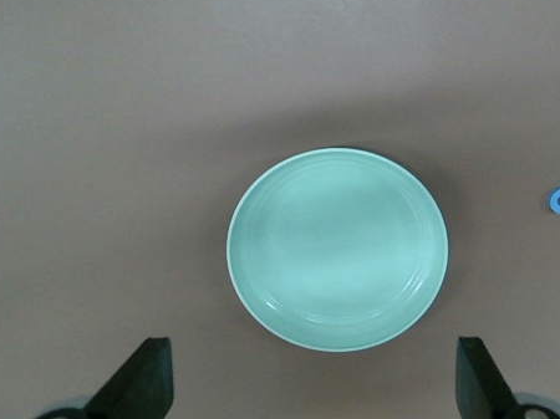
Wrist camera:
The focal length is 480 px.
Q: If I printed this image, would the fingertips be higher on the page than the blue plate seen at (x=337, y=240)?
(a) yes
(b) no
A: (b) no
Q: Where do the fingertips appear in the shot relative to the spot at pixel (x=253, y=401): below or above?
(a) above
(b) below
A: (a) above
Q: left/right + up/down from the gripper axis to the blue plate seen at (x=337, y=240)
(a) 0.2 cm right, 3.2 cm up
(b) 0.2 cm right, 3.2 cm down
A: (b) 0.2 cm right, 3.2 cm down
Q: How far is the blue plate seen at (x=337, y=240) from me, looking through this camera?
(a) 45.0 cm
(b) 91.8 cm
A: (a) 45.0 cm
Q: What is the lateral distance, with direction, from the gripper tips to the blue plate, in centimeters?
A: 0.2 cm right
